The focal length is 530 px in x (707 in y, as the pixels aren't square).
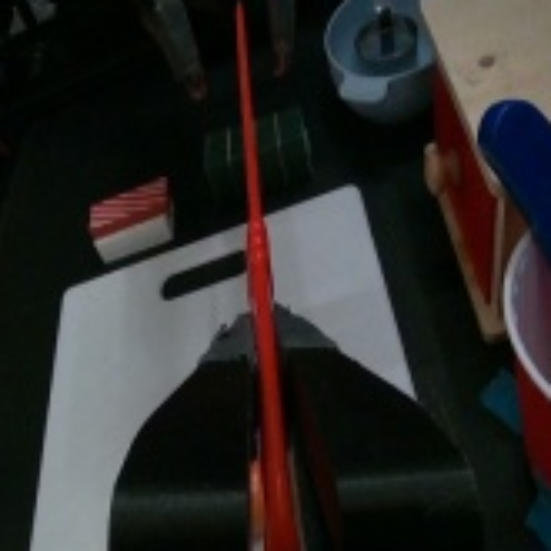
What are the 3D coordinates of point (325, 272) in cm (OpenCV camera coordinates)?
(4.0, -0.2, 43.6)

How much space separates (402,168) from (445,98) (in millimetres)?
115

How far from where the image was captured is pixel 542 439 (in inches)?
9.84

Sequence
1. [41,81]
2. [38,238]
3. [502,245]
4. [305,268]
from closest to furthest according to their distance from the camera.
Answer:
[502,245], [305,268], [38,238], [41,81]

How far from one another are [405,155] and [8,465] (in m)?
0.398

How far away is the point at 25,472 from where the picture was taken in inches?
15.92

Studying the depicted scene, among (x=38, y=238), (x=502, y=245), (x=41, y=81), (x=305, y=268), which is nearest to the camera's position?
(x=502, y=245)

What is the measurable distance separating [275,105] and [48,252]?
276 mm

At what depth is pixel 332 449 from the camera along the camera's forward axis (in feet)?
0.266

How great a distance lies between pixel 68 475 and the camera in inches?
15.49

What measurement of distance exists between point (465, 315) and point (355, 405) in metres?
0.315

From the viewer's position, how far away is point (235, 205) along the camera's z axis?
1.676 ft

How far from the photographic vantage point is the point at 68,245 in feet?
1.801

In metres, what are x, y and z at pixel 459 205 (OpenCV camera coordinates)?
(0.128, -0.037, 0.376)

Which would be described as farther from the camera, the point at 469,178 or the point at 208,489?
the point at 469,178

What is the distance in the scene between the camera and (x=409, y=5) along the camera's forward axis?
1.762 feet

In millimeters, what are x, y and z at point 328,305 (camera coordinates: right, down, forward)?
(41, 18, 417)

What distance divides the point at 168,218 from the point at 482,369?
295 mm

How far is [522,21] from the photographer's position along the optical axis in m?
0.343

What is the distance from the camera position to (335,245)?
44.9 centimetres

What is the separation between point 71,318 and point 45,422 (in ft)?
0.278

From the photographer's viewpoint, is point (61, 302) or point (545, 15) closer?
point (545, 15)

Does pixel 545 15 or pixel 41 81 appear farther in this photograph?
pixel 41 81
